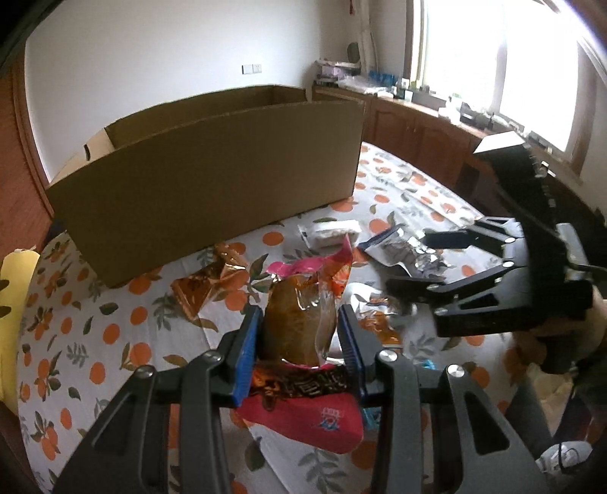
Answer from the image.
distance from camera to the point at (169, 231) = 7.2 in
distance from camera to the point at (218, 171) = 6.8 in
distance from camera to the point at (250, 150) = 6.9 in
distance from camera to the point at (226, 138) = 6.1 in
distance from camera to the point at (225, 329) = 6.3 in
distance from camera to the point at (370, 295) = 7.3 in
